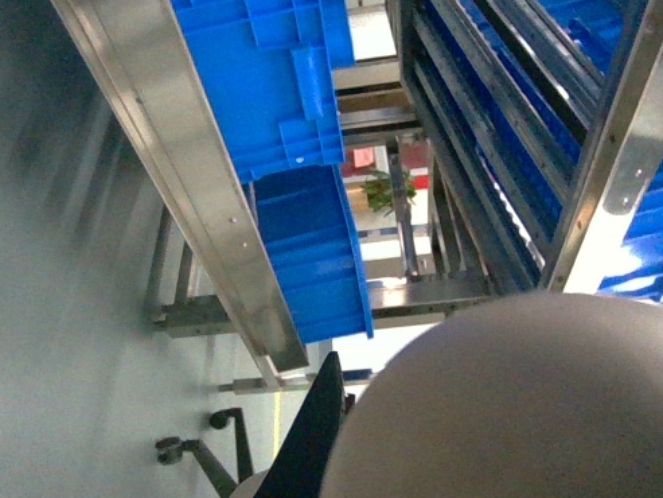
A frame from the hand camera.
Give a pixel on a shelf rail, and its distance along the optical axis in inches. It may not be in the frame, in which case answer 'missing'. (148,113), 22.7 inches
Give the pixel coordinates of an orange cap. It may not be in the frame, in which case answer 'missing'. missing
